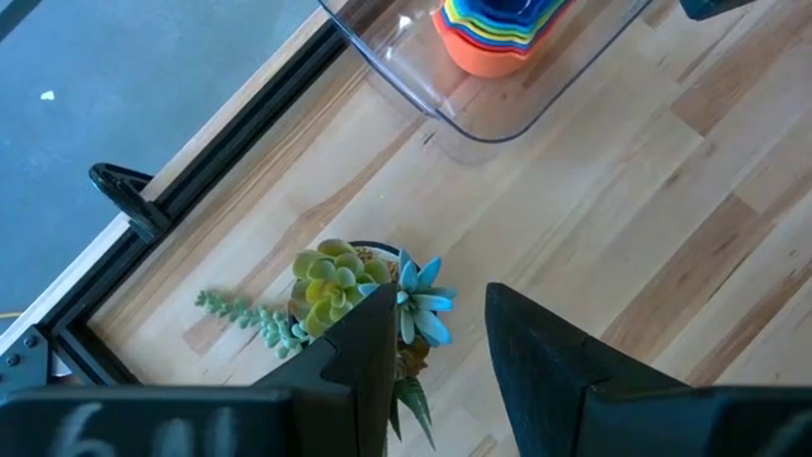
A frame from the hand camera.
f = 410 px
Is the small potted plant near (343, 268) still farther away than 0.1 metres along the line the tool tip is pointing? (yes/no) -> Yes
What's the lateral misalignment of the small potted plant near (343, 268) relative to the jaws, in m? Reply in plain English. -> The horizontal offset in the image from the tool tip to the small potted plant near (343, 268) is 0.052 metres to the left.
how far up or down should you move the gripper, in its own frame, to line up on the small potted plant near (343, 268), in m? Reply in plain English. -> The TCP, moving up or down in gripper coordinates to center on the small potted plant near (343, 268), needs to go 0.056 metres down.
